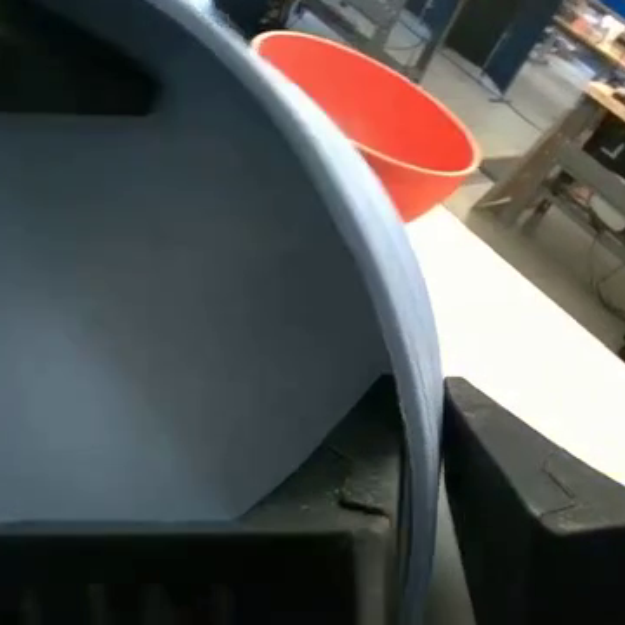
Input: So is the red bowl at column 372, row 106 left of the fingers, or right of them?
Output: left
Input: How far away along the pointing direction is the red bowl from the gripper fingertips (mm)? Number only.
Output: 332
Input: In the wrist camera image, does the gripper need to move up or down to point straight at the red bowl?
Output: up
